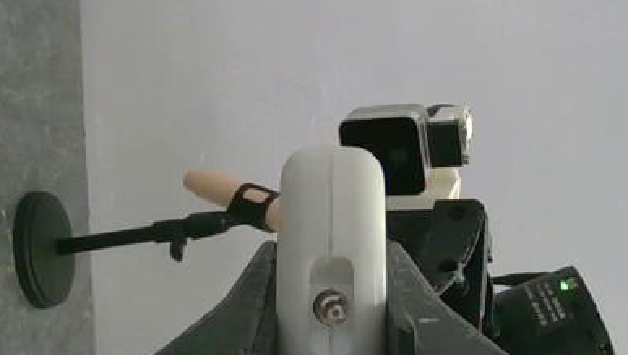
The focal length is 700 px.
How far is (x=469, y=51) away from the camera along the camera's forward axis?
3.100 feet

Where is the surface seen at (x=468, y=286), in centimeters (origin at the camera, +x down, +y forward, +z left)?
(4.5, 29.1, -6.5)

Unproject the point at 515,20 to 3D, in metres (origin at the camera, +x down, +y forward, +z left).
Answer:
(-0.217, 0.951, -0.279)

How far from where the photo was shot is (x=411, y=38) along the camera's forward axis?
95.0 cm

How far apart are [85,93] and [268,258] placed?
33.29 inches

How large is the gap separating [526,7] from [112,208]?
2.026 ft

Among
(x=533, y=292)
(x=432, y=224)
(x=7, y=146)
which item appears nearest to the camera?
(x=432, y=224)

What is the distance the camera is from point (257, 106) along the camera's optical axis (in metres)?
0.94

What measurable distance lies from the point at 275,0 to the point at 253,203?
382 millimetres

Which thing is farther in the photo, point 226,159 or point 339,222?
point 226,159

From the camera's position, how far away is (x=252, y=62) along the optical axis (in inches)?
37.26

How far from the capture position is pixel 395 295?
0.11m

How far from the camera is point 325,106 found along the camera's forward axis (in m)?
0.93

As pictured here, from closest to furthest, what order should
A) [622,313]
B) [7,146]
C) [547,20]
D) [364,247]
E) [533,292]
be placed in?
[364,247]
[533,292]
[7,146]
[622,313]
[547,20]

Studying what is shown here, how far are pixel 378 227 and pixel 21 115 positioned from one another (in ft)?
2.17

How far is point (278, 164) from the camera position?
3.019ft

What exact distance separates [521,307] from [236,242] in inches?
23.07

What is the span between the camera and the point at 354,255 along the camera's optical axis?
10.9cm

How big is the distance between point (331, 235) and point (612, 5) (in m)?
0.97

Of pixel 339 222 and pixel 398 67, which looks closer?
pixel 339 222

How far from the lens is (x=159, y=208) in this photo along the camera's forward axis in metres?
0.90

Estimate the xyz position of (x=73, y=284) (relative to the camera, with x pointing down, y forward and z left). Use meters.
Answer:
(0.120, 0.793, 0.267)

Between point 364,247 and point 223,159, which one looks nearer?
point 364,247
